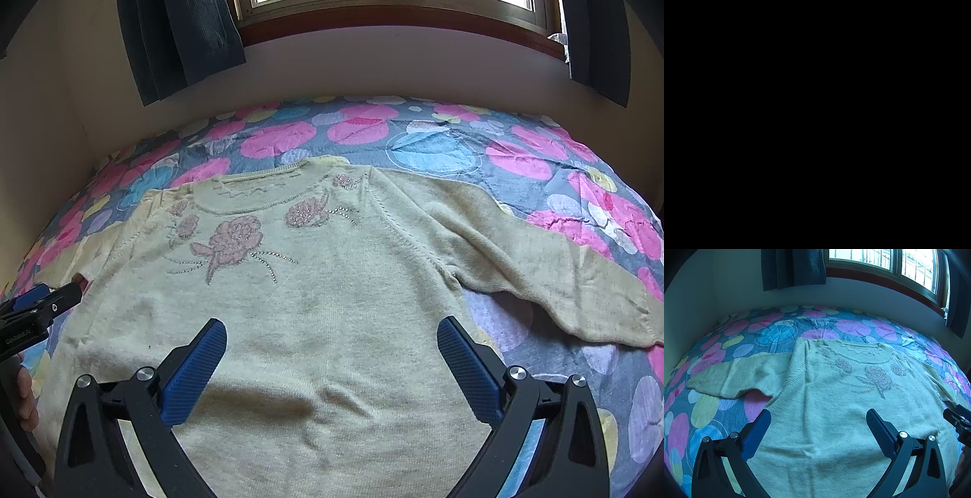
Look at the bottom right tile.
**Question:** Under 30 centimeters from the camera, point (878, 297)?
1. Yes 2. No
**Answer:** 2

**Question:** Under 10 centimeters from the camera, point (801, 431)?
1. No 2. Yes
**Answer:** 1

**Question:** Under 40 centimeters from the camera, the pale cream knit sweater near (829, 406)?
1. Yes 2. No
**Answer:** 1

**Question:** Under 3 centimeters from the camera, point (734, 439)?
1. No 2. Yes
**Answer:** 1

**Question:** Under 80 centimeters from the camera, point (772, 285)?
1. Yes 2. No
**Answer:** 1

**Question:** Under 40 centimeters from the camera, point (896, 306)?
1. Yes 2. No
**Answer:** 2

